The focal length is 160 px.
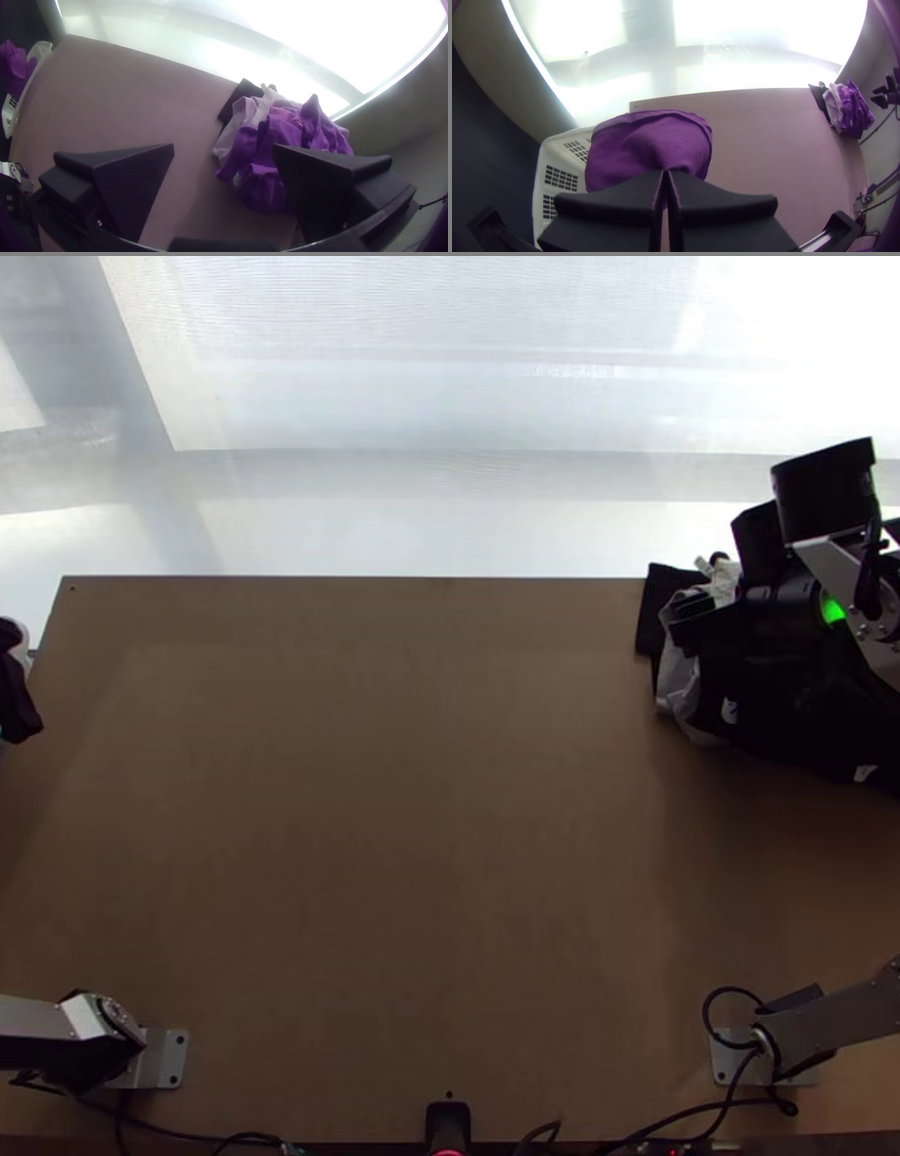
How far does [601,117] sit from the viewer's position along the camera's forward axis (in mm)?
815

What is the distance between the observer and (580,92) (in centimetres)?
66.1

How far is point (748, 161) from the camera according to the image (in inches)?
17.03

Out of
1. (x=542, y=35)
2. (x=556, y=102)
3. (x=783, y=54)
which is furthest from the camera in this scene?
(x=556, y=102)

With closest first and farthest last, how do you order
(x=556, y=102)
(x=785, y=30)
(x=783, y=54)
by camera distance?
(x=785, y=30)
(x=783, y=54)
(x=556, y=102)

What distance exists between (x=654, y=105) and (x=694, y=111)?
146 millimetres

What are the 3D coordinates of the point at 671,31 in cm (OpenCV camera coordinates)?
(2.5, -33.7, 48.0)

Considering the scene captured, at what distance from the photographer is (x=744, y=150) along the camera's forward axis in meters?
0.453

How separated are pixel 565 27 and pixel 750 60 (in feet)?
2.454

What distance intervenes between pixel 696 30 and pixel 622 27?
257mm

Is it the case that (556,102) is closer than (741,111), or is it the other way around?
(741,111)

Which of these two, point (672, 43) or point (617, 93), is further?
point (617, 93)

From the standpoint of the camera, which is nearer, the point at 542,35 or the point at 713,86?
the point at 542,35

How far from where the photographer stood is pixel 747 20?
0.439m

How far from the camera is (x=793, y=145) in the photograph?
0.440 m

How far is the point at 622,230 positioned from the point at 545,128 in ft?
3.825

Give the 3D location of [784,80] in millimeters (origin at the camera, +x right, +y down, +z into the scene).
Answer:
(619, -252, 636)

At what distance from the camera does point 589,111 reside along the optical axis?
0.771 meters

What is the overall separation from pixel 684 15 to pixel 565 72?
1.700 feet

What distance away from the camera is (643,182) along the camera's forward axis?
0.240 feet

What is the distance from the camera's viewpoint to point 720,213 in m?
0.038

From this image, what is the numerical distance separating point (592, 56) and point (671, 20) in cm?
31.5

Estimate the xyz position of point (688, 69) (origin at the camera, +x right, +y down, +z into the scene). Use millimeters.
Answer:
(101, -245, 627)
